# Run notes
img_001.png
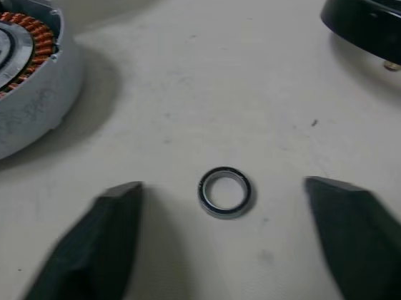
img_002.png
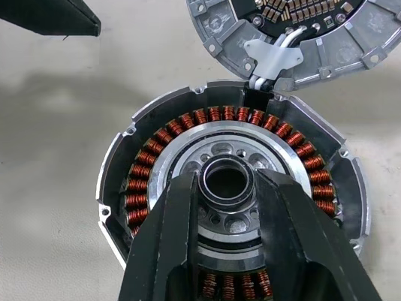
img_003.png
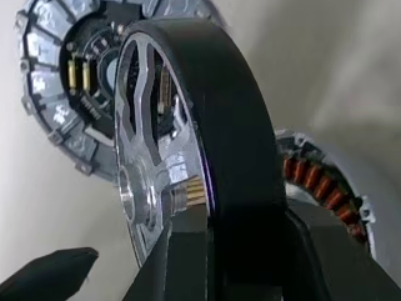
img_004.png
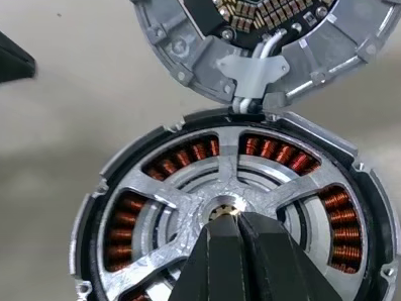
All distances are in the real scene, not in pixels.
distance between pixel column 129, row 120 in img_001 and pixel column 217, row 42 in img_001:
7 cm.
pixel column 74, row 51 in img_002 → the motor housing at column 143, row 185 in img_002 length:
12 cm.
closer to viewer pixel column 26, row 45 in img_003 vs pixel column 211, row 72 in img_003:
Pixel column 211, row 72 in img_003.
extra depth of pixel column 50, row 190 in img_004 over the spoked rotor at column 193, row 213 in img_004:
6 cm.
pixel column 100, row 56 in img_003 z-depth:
18 cm.
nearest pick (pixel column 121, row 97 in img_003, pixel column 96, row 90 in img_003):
Pixel column 121, row 97 in img_003.
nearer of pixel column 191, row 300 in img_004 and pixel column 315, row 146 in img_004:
Pixel column 191, row 300 in img_004.
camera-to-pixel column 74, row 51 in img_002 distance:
18 cm.
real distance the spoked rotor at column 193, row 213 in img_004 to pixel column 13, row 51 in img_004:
9 cm.
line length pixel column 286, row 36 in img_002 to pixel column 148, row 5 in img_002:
12 cm.
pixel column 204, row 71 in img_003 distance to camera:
9 cm.
